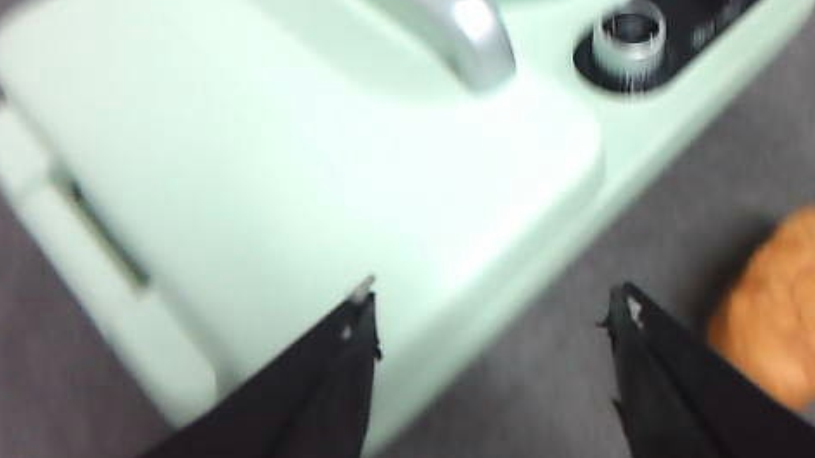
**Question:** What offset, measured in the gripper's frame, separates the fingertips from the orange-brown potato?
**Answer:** Right by 112mm; down by 106mm; forward by 151mm

